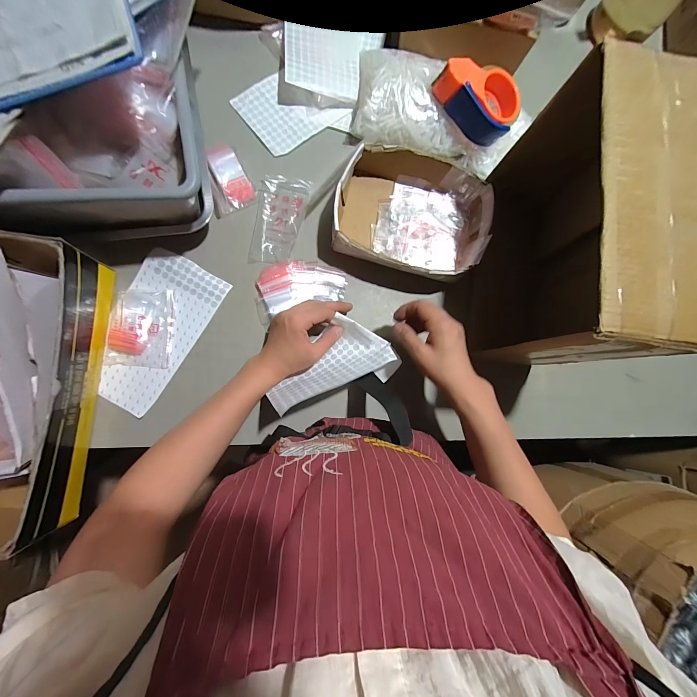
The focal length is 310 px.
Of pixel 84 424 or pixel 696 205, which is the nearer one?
pixel 696 205

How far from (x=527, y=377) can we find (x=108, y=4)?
682mm

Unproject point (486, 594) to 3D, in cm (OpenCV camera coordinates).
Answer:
(7.9, 14.1, 17.7)

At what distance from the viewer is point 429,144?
0.53 metres

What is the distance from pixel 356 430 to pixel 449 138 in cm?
51.3

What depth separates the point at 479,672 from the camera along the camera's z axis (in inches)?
6.25

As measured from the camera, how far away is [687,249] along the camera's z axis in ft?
0.97

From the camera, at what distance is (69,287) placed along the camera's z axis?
1.185 ft

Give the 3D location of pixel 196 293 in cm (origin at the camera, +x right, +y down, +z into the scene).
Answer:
(-23.2, -8.4, 47.1)

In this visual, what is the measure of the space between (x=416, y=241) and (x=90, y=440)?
0.56 metres

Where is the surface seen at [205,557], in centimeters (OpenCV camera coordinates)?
(-8.9, 13.0, 19.3)

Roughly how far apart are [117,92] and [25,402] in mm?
348

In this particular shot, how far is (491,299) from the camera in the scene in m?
0.62

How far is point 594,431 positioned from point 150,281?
0.81m

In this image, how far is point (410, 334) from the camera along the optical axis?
1.351 ft

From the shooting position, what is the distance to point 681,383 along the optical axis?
605 millimetres

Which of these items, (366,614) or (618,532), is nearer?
(366,614)

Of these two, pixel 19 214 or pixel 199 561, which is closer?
pixel 199 561

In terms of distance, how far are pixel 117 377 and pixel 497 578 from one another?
0.51 m

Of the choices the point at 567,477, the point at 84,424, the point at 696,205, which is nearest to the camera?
the point at 696,205

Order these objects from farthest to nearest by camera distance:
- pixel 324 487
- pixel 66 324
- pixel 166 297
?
pixel 166 297 > pixel 66 324 > pixel 324 487

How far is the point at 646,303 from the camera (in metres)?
0.29

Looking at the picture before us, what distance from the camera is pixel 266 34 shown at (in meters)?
0.52
